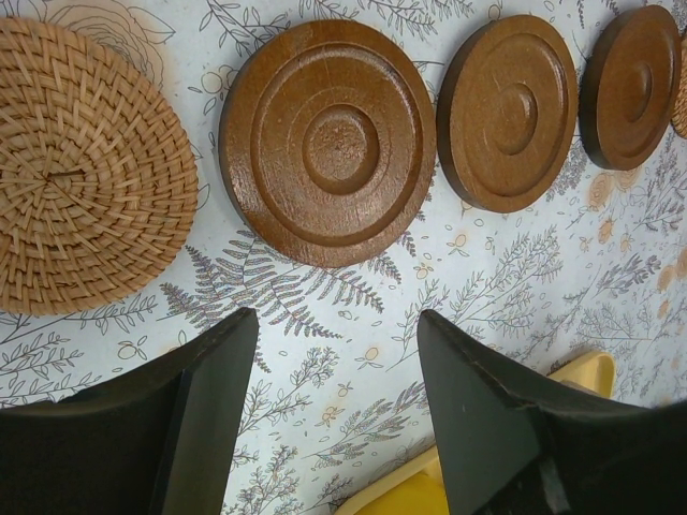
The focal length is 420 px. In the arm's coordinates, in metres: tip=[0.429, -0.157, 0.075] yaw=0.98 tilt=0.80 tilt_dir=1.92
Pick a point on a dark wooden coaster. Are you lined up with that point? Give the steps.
Dark wooden coaster: at (327, 133)
Going straight down, the gripper lands at: (271, 274)
Gap right in the picture: about 0.026 m
Gap up in the picture: about 0.065 m
Picture right, in the arm's axes = (cos(yaw), sin(yaw)) = (cos(0.98), sin(0.98)) = (0.557, 0.830)
Picture up, in the arm's axes = (-sin(yaw), cos(yaw)) = (-0.830, 0.557)
Move = gap right * picture right + gap up * picture up = 0.026 * (0.557, 0.830) + 0.065 * (-0.830, 0.557) = (-0.039, 0.058) m
New position = tip + move = (0.429, -0.157) + (-0.039, 0.058) = (0.390, -0.099) m
Length of the move = sqrt((-0.039)^2 + 0.058^2) = 0.070 m
Lined up (within 0.02 m)? 0.070 >= 0.02, so no
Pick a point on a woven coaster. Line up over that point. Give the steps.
Woven coaster: at (99, 179)
Going straight down, the gripper lands at: (271, 274)
Gap right in the picture: about -0.067 m
Gap up in the picture: about 0.046 m
Picture right, in the arm's axes = (cos(yaw), sin(yaw)) = (cos(0.98), sin(0.98)) = (0.557, 0.830)
Picture up, in the arm's axes = (-sin(yaw), cos(yaw)) = (-0.830, 0.557)
Move = gap right * picture right + gap up * picture up = -0.067 * (0.557, 0.830) + 0.046 * (-0.830, 0.557) = (-0.075, -0.030) m
New position = tip + move = (0.429, -0.157) + (-0.075, -0.030) = (0.354, -0.187) m
Length of the move = sqrt((-0.075)^2 + (-0.030)^2) = 0.081 m
Lined up already (within 0.02 m)? 0.081 >= 0.02, so no
